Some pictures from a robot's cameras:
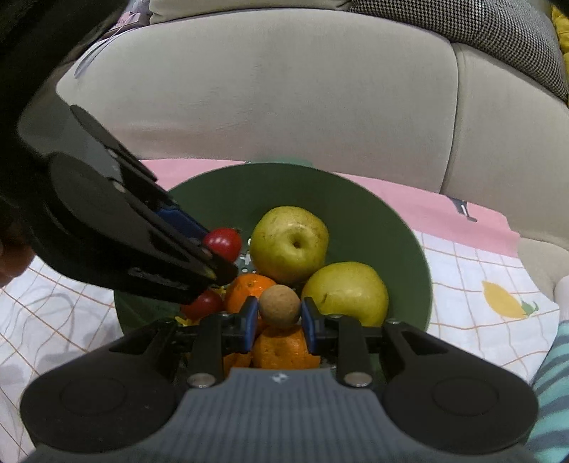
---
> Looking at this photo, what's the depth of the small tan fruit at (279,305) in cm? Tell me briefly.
Estimated at 13.6 centimeters.
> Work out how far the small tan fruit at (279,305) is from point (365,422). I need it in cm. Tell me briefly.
Close to 9.6 centimeters.
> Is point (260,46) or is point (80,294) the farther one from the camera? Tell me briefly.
Point (260,46), it's more distant.
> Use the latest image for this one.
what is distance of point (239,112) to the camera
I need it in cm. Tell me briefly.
Looks like 37.9 centimeters.
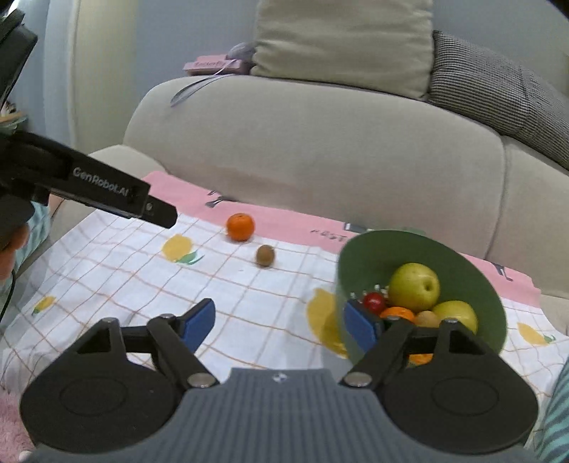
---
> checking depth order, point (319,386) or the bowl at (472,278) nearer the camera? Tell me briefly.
Point (319,386), it seems.
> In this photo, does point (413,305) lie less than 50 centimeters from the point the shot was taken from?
Yes.
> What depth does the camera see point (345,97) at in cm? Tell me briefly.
Approximately 47.4 centimeters.
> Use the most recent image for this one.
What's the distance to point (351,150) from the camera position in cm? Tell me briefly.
Approximately 47.5 centimeters.
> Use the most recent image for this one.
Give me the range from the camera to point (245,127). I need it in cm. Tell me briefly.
The depth is 53.1 centimeters.
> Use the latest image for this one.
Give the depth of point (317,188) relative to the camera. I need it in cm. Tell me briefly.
The depth is 50.7 centimeters.
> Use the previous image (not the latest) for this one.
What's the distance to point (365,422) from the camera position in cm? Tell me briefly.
It's 4.1 centimeters away.
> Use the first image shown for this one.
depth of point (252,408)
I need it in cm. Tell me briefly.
Somewhere near 4.7 centimeters.
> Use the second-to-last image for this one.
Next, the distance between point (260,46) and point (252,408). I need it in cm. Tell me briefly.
44.0 centimeters or so.
